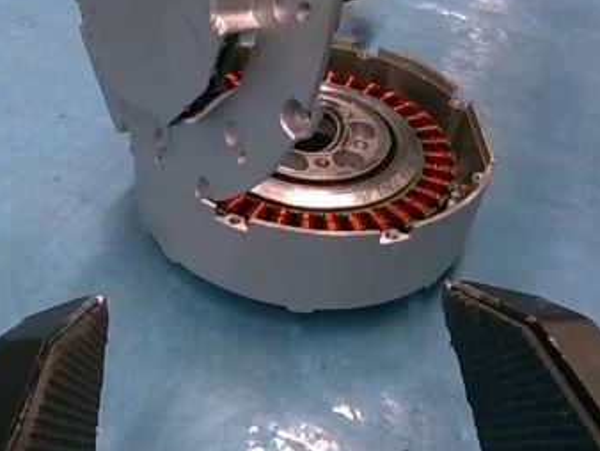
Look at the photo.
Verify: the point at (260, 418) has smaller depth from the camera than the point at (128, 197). yep
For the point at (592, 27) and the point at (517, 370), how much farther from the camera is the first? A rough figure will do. 25 cm
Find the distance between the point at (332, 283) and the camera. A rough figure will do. 16 cm
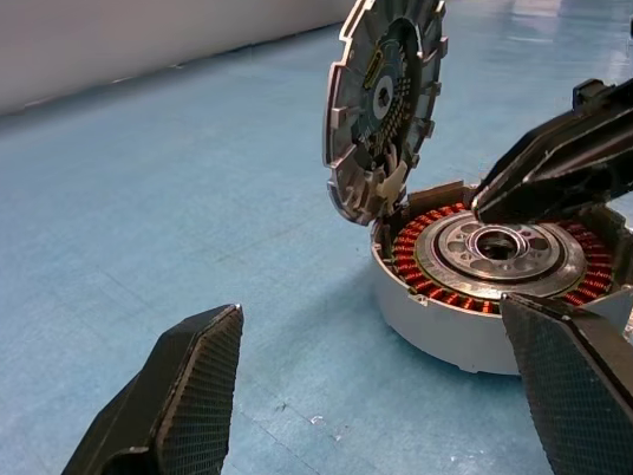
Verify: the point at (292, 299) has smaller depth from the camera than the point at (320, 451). nope
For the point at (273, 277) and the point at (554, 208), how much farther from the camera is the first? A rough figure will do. 7 cm
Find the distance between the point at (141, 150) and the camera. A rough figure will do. 38 cm
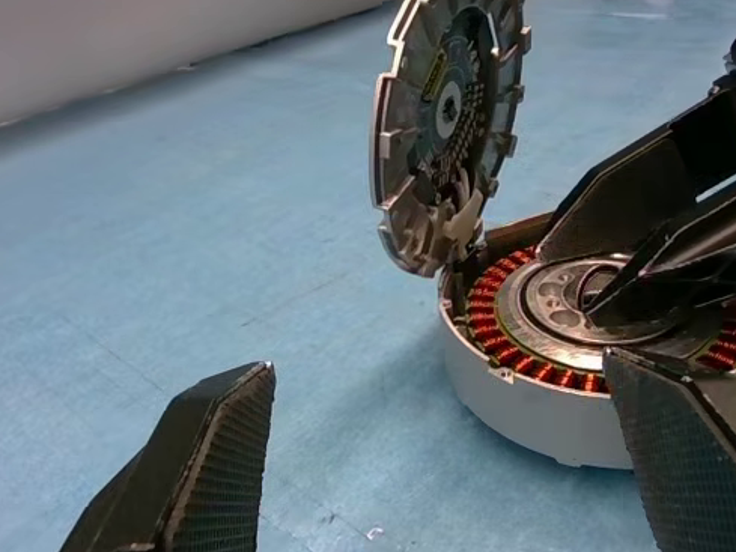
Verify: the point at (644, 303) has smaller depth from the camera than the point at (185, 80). yep
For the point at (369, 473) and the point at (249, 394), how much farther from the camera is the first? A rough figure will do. 7 cm
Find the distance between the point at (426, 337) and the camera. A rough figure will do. 21 cm
